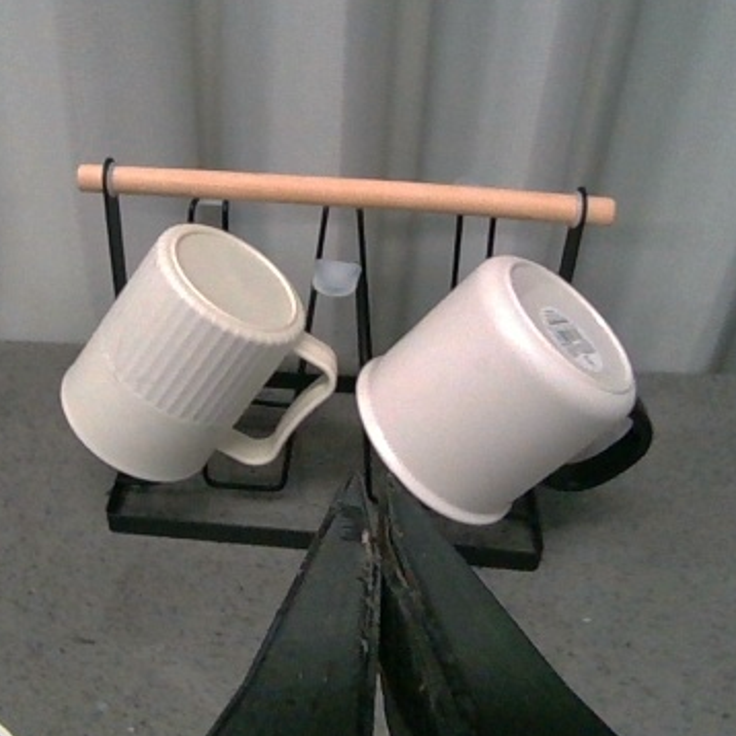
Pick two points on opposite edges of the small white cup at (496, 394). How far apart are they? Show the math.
Physical size ≈ 8.4 cm
Endpoints: (427, 314), (559, 466)
Apparent size = √((559 - 427)² + (466 - 314)²) = 201 px
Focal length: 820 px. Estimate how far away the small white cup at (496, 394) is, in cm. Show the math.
Depth = focal length × physical size / apparent size = 820 × 8.4 / 201 = 34.3 cm
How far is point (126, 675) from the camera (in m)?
0.363
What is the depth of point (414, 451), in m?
0.345
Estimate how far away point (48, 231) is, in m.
0.533
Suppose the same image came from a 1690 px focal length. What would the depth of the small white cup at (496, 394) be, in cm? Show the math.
Depth = focal length × physical size / apparent size = 1690 × 8.4 / 201 = 70.6 cm
